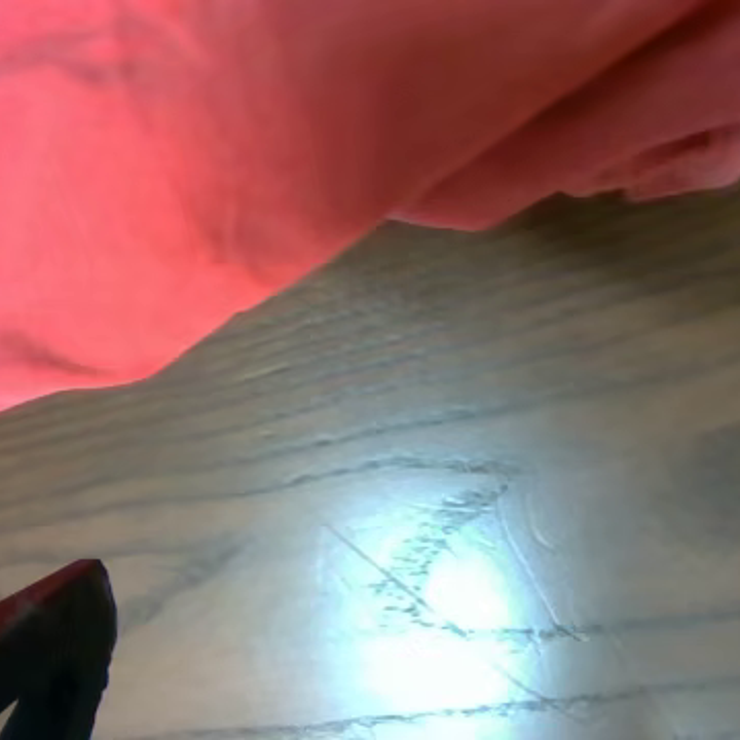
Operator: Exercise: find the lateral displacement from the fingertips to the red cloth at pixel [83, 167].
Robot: Left: 0.099 metres
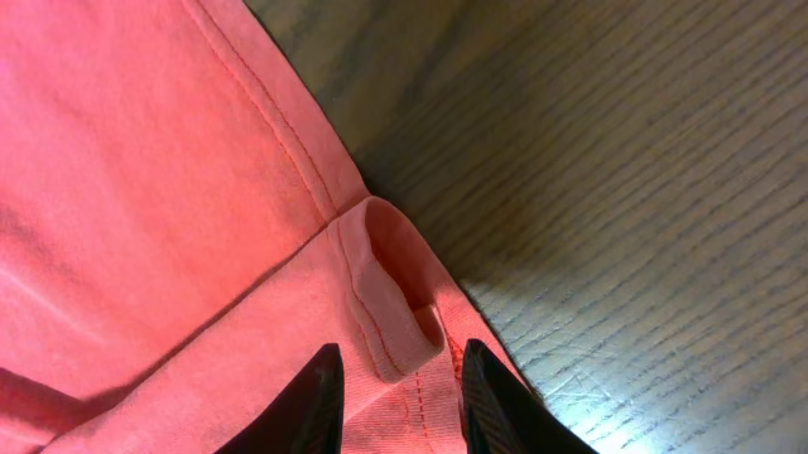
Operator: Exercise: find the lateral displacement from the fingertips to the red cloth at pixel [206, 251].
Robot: Left: 0.071 metres
